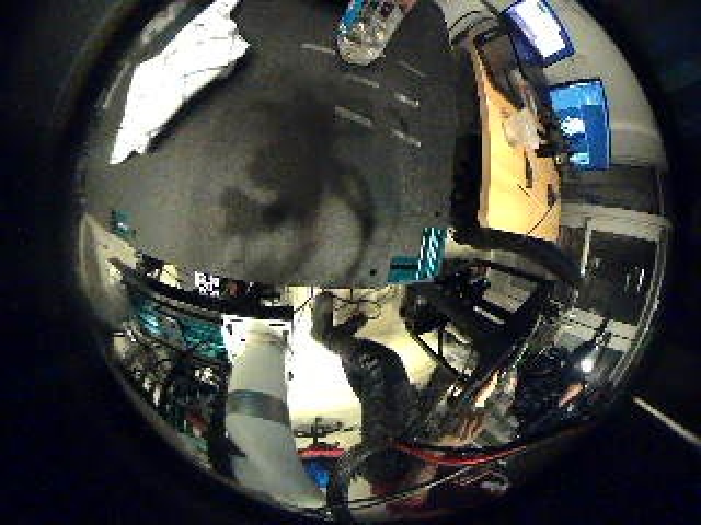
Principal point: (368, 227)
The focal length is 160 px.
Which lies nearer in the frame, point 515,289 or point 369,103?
point 369,103

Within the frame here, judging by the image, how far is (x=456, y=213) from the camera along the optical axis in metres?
0.77

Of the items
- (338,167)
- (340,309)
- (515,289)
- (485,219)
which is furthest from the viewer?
(515,289)

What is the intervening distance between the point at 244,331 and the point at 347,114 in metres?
0.39

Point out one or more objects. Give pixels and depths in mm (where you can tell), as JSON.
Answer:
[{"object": "wooden desk", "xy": [515, 165], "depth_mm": 368}, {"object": "spray bottle", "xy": [366, 27]}]

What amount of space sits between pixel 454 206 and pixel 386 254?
698 mm

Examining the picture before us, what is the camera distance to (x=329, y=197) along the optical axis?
0.597ft

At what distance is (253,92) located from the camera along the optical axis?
133mm

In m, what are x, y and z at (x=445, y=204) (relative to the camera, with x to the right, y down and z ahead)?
(0.117, -0.028, 0.248)

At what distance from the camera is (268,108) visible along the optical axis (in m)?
0.14

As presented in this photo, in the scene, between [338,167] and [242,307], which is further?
[242,307]

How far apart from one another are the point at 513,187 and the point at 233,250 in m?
0.61

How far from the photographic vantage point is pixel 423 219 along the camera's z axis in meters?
0.23

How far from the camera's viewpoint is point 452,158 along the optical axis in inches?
9.72

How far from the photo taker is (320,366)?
1.01m

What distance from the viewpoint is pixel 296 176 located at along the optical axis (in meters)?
0.17

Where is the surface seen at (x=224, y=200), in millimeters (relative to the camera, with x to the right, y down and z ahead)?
(-163, -24, 139)

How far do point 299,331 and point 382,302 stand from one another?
25.69 inches
